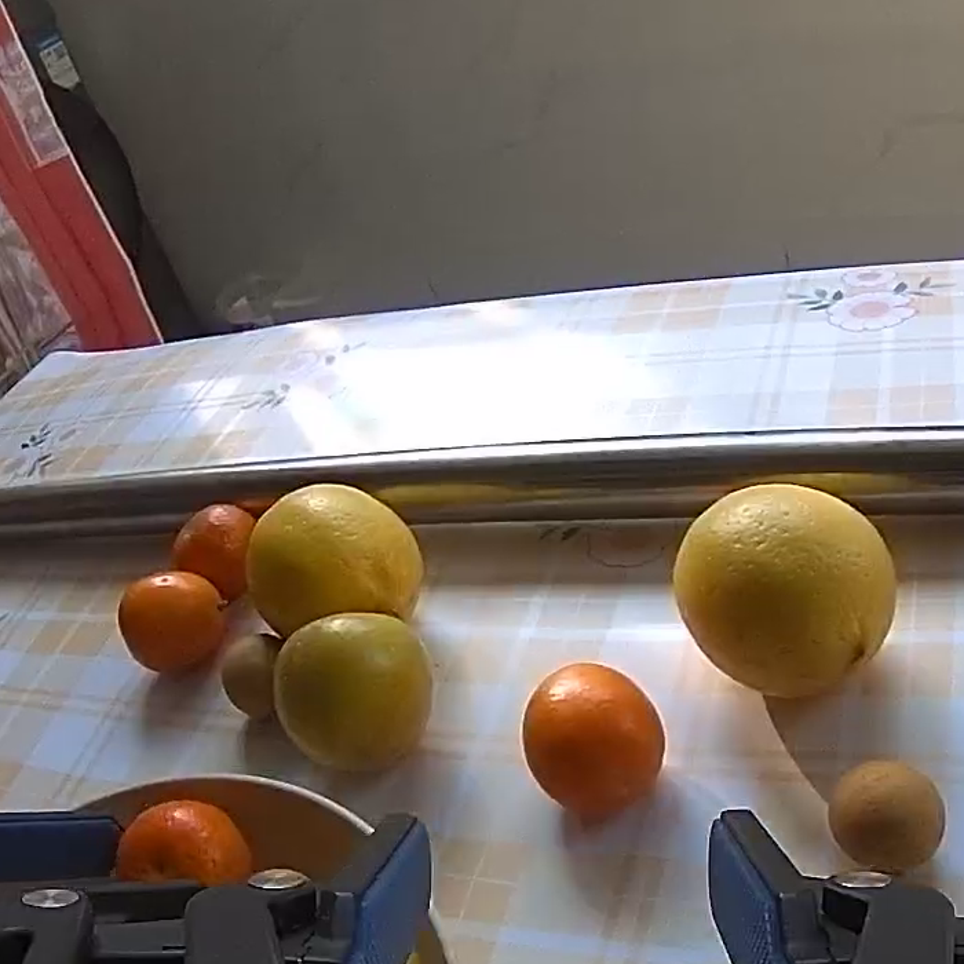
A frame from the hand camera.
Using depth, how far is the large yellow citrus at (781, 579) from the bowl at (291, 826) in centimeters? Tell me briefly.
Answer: My estimate is 14.4 centimetres.
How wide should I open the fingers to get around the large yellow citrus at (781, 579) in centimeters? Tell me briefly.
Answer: Somewhere near 5.5 centimetres.
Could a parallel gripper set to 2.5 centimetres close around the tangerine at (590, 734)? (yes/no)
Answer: No
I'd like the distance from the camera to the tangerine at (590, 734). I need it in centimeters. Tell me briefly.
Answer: 25.6 centimetres from the camera.
